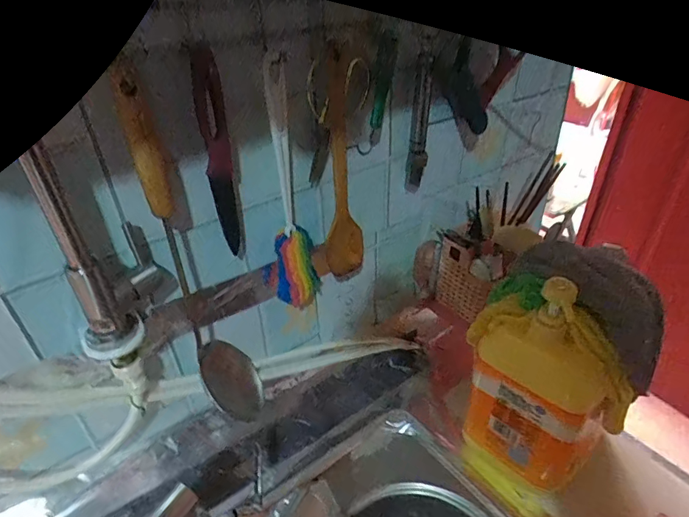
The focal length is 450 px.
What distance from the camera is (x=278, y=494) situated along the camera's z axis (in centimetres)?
55.4

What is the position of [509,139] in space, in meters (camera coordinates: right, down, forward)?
(0.284, -0.205, 0.768)

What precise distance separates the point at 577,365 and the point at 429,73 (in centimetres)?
34.3

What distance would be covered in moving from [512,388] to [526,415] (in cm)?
3.2

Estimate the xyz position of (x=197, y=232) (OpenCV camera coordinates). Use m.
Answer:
(-0.140, -0.025, 0.424)

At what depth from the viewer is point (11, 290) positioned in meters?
0.353

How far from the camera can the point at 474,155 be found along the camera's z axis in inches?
26.69

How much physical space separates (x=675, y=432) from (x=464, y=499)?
1.500 meters

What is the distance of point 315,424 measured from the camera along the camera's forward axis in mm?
642

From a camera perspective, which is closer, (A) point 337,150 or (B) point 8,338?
(B) point 8,338

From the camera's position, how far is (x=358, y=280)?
2.040 feet

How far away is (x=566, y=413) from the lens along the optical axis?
1.508ft

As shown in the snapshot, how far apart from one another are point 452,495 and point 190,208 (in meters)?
0.467

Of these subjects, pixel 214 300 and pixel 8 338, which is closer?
pixel 8 338

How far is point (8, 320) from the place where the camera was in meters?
0.362

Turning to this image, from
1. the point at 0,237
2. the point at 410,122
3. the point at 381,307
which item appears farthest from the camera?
the point at 381,307

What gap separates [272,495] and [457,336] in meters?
0.387

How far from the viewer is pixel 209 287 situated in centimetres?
46.4

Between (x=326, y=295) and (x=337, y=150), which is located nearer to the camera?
(x=337, y=150)

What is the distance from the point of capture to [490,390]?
1.708ft

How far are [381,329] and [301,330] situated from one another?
0.155 m

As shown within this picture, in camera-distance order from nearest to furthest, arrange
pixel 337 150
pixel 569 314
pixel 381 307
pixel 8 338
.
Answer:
pixel 8 338 < pixel 569 314 < pixel 337 150 < pixel 381 307

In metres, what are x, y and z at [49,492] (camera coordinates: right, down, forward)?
(-0.306, 0.242, 0.461)
